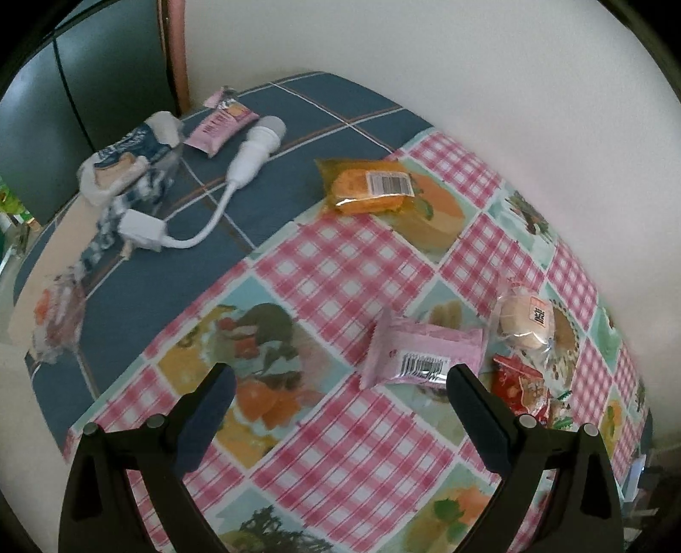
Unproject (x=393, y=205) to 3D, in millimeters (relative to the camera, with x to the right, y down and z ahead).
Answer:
(52, -70, 248)

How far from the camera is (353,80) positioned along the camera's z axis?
41.9cm

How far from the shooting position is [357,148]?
309mm

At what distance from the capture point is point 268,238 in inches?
9.08

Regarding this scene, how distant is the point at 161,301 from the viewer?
0.19 meters

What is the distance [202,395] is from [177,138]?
297mm

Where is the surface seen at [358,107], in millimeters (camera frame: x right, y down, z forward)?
(29, -277, 365)

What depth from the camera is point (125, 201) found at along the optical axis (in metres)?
0.17

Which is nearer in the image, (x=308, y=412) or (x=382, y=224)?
(x=308, y=412)

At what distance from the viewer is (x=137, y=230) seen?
0.576 feet

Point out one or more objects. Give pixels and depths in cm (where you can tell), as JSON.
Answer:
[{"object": "reddish-brown wooden post", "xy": [176, 45]}, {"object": "blue checked cloth", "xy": [297, 111], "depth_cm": 33.6}]

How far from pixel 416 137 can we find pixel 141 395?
0.43m

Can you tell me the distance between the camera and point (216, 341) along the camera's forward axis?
18.4 cm

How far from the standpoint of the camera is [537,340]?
0.612 ft

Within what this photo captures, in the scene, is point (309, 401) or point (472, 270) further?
point (472, 270)

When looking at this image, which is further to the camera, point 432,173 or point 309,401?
point 432,173

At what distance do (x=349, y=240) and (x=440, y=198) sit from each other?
0.13 metres

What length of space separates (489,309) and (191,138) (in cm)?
38.6
